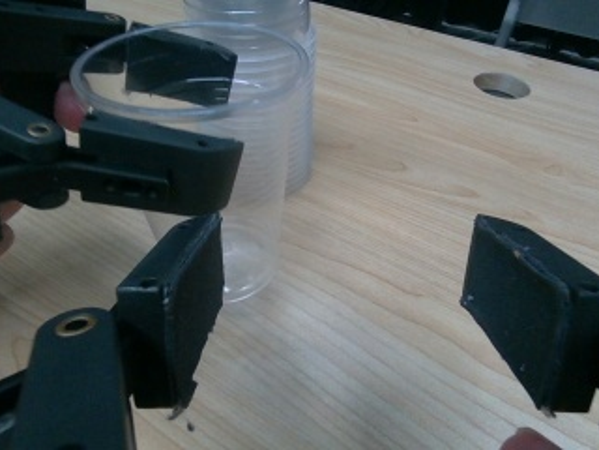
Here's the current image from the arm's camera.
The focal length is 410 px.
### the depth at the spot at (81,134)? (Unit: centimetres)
9.6cm.

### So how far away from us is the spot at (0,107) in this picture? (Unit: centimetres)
9.4cm.

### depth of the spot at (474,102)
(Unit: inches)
13.7in.

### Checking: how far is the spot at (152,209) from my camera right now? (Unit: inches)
4.4in.

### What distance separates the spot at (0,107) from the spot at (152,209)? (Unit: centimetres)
4.1cm.

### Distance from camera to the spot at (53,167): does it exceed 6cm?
Yes.

